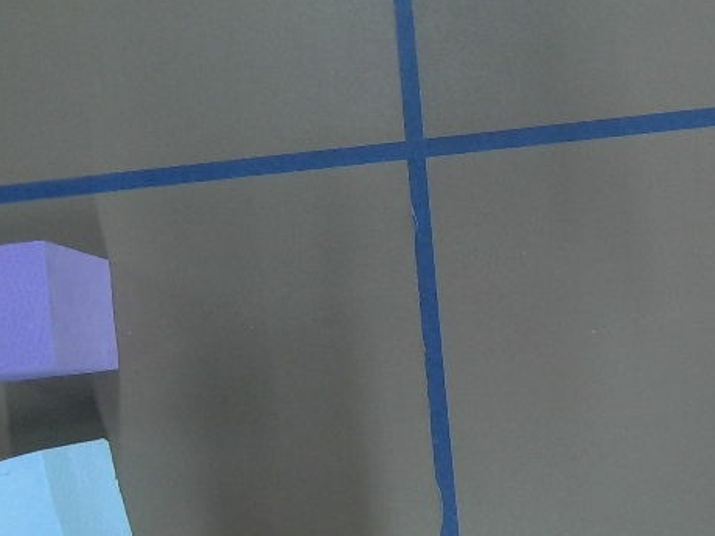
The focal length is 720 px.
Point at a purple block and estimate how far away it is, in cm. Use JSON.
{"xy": [30, 313], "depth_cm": 33.5}
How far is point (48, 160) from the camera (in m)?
0.399
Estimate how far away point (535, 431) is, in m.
0.384
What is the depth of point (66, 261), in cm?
35.3
